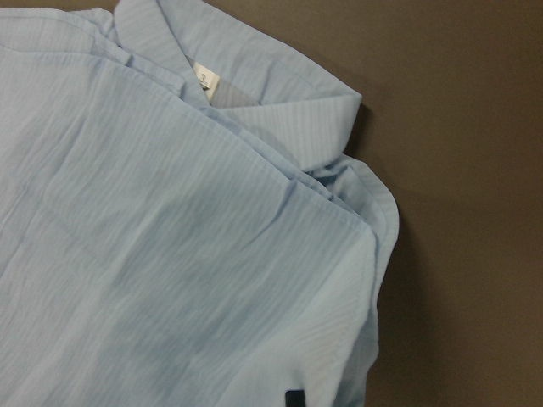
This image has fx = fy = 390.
Question: Between point (265, 377) and point (124, 253), which is at greater depth? Answer in JSON.
Answer: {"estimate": "point (124, 253)"}

Question: What depth would a depth sensor at the camera report for point (189, 341), in centimeters? A rough figure will do. Answer in JSON.
Answer: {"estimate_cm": 30}

Question: In this picture, how far from the camera is point (402, 48), in centimeters? A rough figure will do. Answer in JSON.
Answer: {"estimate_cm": 24}

Question: How far from point (402, 48) is point (265, 377), in centimeters? A rough figure will do. Answer in JSON.
Answer: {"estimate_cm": 22}

Question: Quick one: depth of point (260, 197), in centimeters? A rough figure will do. Answer in JSON.
Answer: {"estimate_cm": 27}

Question: Say the depth of point (292, 116). [centimeters] A rough figure will do. Answer in JSON.
Answer: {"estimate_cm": 26}

